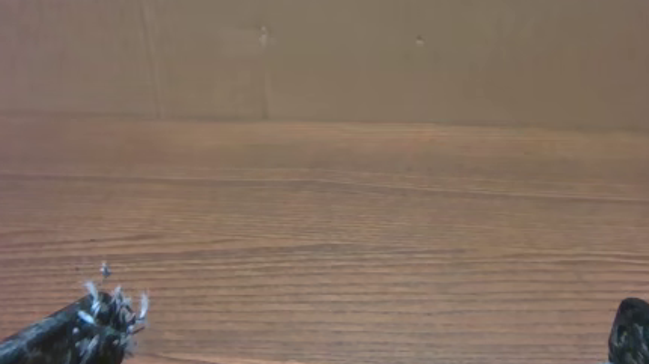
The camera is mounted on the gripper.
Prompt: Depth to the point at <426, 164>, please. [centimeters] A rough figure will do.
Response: 52

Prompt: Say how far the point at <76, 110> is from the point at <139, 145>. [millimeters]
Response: 159

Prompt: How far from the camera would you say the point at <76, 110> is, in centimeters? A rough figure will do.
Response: 69

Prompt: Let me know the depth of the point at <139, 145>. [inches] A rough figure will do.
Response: 24

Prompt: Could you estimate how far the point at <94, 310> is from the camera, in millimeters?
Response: 92

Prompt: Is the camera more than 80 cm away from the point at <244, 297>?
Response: No.

